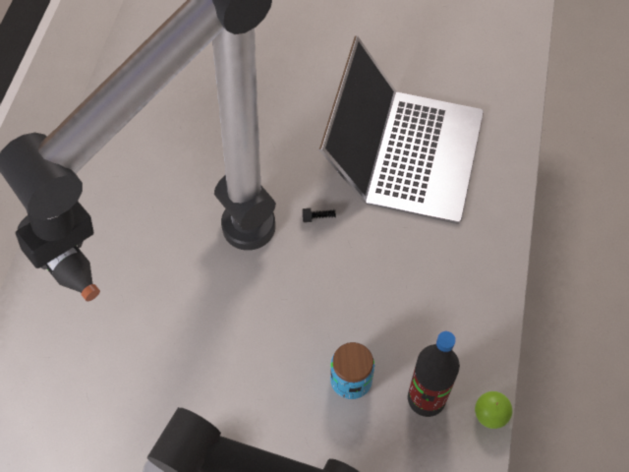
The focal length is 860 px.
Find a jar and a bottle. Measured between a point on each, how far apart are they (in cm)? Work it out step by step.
Jar: at (352, 371), depth ≈ 160.0 cm
Bottle: at (433, 377), depth ≈ 149.3 cm
Difference in the image plane ≈ 13.7 cm
Depth difference = 160.0 - 149.3 = 10.7 cm
Distance = √(difference in the image plane² + depth difference²) = √(13.7² + 10.7²) = 17.4 cm
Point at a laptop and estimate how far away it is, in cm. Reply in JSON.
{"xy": [400, 144], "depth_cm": 196.1}
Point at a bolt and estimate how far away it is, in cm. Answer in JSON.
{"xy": [316, 214], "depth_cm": 186.3}
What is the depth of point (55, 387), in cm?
169.8
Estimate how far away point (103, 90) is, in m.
1.25
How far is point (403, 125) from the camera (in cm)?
198.7
